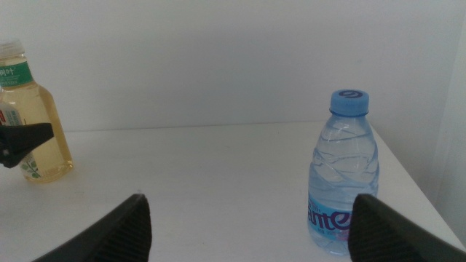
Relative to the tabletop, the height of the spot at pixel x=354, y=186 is 3.6 inches.
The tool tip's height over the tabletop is 7.2 inches.
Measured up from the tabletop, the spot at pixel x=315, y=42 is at 6.0 inches.
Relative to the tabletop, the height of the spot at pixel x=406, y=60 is 4.7 inches.
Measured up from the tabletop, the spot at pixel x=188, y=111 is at 0.9 inches.
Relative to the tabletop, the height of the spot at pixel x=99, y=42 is 6.2 inches.
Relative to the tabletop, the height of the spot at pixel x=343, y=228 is 1.8 inches.
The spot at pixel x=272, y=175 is 0.0 inches above the tabletop.
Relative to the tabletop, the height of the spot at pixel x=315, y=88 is 2.7 inches.
